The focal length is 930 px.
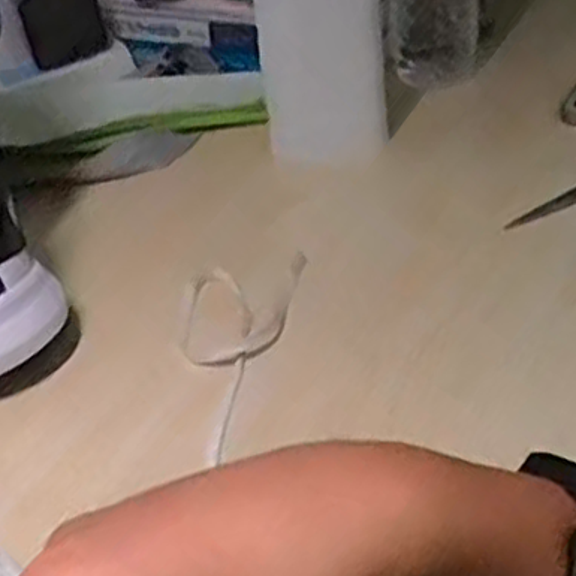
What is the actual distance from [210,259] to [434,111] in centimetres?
27.2

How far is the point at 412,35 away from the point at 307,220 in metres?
0.23

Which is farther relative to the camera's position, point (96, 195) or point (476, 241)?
point (96, 195)

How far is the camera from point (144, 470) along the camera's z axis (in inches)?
17.40

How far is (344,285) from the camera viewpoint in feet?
1.71

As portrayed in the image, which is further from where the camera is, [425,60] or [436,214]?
[425,60]

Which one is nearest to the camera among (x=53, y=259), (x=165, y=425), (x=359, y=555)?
(x=359, y=555)

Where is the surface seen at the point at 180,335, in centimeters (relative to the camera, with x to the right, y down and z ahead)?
(-5.9, 2.6, 50.8)

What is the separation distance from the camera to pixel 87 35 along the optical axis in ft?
2.49

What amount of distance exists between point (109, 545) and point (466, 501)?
0.09 meters

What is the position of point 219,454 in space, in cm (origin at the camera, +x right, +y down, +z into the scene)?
(-3.3, 7.9, 44.8)

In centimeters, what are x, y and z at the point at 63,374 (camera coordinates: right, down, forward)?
(-12.0, 4.6, 50.2)

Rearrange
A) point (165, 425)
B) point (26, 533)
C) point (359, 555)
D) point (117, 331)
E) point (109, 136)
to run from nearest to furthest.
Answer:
point (359, 555), point (26, 533), point (165, 425), point (117, 331), point (109, 136)

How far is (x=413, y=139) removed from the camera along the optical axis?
75.0 cm

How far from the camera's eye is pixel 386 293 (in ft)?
1.66

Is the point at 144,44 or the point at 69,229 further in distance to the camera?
the point at 144,44

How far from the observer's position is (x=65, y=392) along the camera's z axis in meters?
0.49

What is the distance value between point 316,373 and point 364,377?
0.081 feet

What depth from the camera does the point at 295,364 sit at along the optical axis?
0.48 metres

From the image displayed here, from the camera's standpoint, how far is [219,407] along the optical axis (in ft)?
1.53

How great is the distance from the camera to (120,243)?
0.59 meters

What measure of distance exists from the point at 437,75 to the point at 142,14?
0.26 metres
